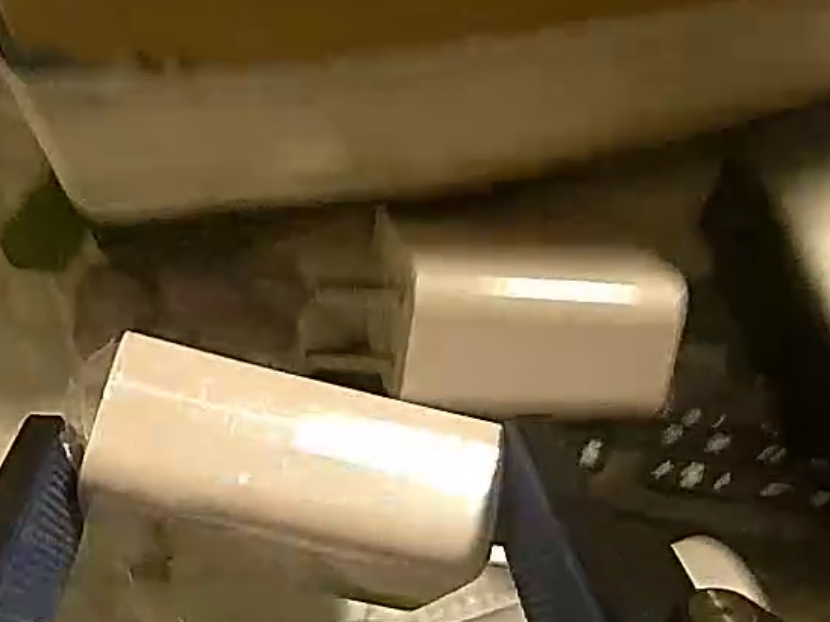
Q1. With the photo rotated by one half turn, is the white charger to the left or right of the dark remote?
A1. right

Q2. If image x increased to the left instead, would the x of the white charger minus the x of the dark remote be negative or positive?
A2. positive

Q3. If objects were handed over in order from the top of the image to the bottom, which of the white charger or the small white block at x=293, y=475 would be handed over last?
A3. the small white block

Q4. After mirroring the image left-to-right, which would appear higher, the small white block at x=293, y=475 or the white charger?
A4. the white charger

